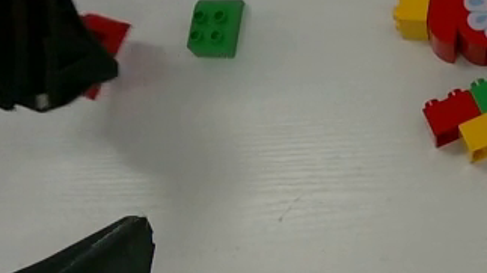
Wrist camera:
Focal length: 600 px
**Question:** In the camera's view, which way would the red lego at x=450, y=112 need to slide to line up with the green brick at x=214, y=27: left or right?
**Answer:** Left.

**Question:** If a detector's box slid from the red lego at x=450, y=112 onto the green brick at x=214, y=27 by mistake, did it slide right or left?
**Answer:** Left.

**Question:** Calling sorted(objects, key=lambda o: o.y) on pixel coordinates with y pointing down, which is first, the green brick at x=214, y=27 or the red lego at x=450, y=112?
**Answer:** The green brick.

